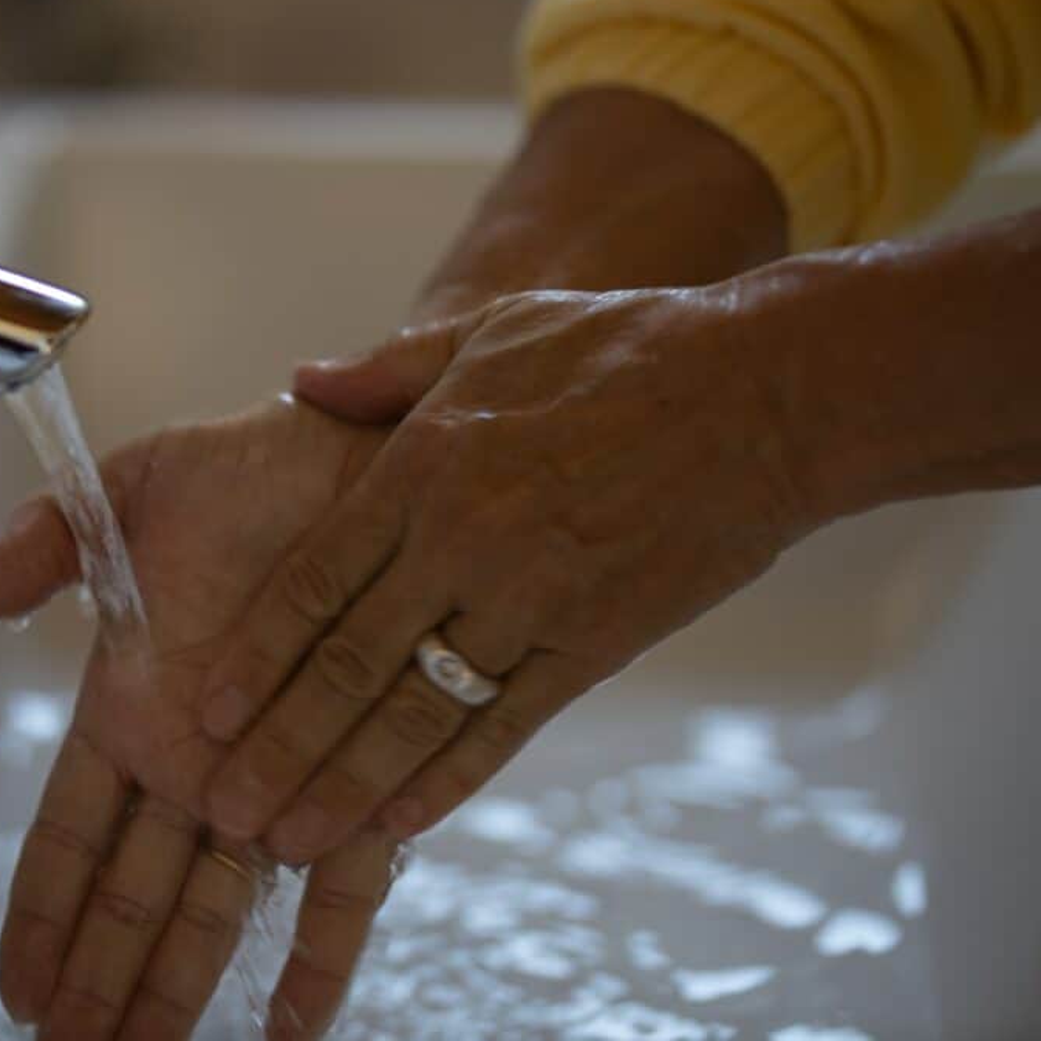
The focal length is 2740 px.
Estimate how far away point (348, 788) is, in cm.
65.1
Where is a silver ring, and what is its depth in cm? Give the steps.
Position in the image: (453, 672)
Endpoints: (418, 644), (492, 701)
Size in the image = √((492 − 418)² + (701 − 644)²) = 93 px
True size ≈ 2.2 cm
Distance = focal length × true size / size in the image = 2740 × 2.2 / 93 = 64.8 cm
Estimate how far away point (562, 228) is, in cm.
76.3
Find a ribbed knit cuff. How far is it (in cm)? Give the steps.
Position in the image: (723, 104)
Endpoints: (528, 39), (856, 178)
Size in the image = √((856 − 528)² + (178 − 39)²) = 356 px
True size ≈ 10.0 cm
Distance = focal length × true size / size in the image = 2740 × 10.0 / 356 = 77.0 cm
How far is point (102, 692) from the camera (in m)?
0.682
